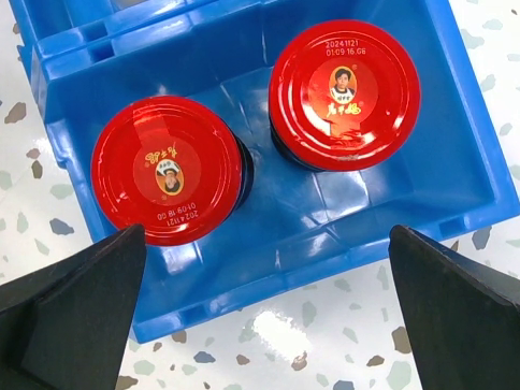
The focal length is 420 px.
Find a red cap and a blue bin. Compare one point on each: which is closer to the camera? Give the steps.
Red cap: pixel (344, 87), depth ≈ 18.0 cm
Blue bin: pixel (205, 43), depth ≈ 23.0 cm
Depths: 18.0 < 23.0
Closer: red cap
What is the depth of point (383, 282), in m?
0.320
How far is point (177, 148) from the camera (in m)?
0.183
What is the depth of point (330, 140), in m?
0.180
